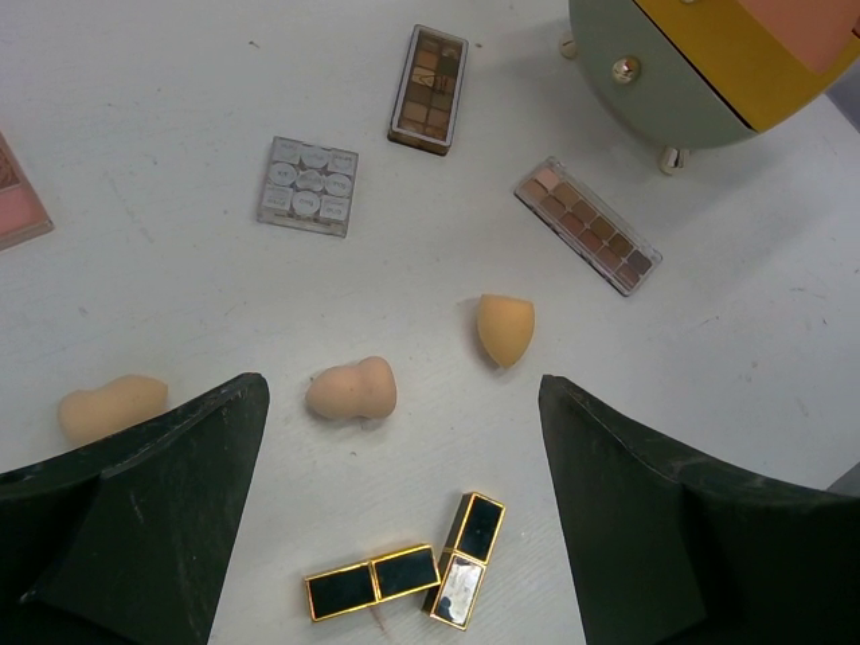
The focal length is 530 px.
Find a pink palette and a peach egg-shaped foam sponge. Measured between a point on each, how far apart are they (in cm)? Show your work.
Pink palette: pixel (24, 221), depth ≈ 33.5 cm
Peach egg-shaped foam sponge: pixel (505, 319), depth ≈ 35.7 cm
Gap in the image plane ≈ 31.8 cm
Depth gap = 35.7 − 33.5 = 2.2 cm
Distance = √(gap in the image plane² + depth gap²) = √(31.8² + 2.2²) = 31.9 cm
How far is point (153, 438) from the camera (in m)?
0.096
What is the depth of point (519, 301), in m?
0.365
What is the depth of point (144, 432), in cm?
9.9
